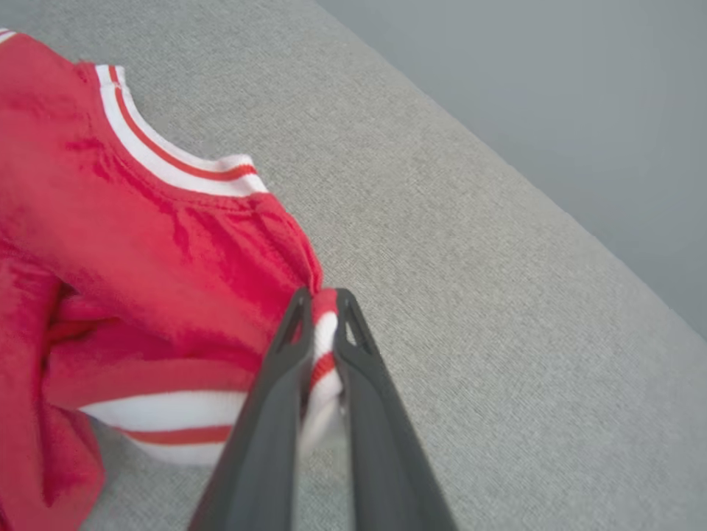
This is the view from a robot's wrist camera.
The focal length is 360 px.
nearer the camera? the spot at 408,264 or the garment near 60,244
the garment near 60,244
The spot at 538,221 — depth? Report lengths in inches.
11.8 in
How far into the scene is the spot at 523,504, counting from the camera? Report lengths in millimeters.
211 mm
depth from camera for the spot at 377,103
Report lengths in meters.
0.278 m
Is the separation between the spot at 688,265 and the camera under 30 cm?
no
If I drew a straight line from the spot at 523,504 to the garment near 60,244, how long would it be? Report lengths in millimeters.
269 mm
